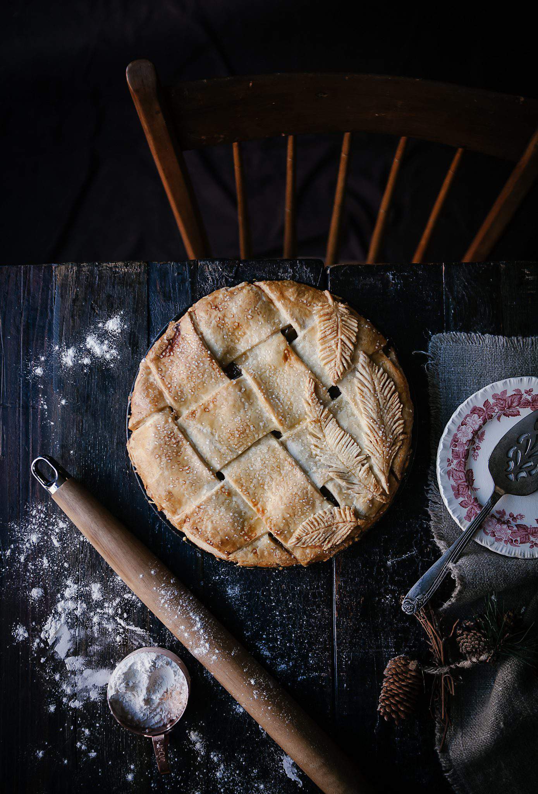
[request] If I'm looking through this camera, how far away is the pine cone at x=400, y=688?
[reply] 64 centimeters
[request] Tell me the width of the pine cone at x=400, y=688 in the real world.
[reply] 3 centimeters
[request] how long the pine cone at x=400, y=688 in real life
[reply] 6 centimeters
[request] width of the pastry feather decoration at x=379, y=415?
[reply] 3 centimeters
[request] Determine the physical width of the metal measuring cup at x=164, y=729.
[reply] 6 centimeters
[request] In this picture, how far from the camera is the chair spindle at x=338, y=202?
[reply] 71 centimeters
